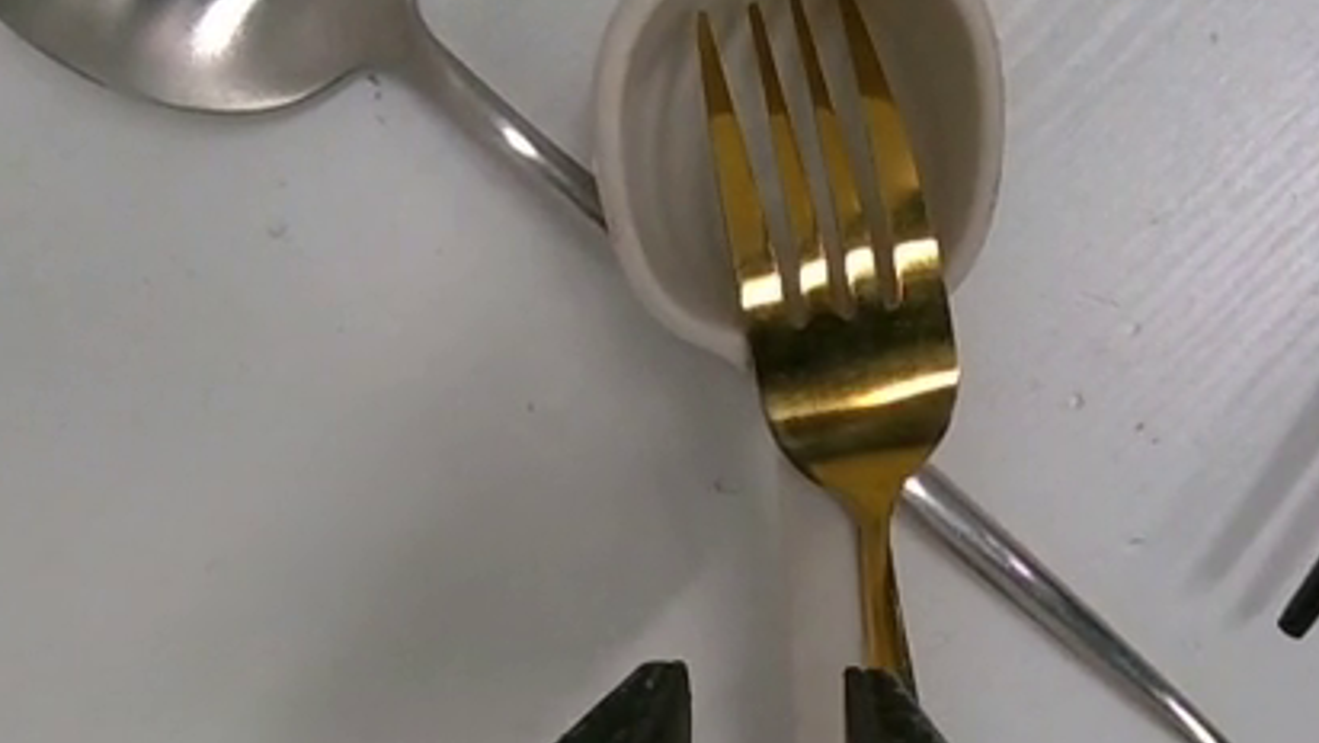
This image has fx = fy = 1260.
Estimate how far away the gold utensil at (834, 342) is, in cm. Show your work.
Physical size ≈ 2.3 cm
Edge pixels: (755, 359), (949, 320)
Size in pixels = √((949 − 755)² + (359 − 320)²) = 198 px
Distance from the camera = focal length × physical size ÷ size in pixels = 1260 × 2.3 ÷ 198 = 14.6 cm
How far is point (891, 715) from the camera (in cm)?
12.2
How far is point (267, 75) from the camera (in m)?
0.147
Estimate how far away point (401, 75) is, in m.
0.152
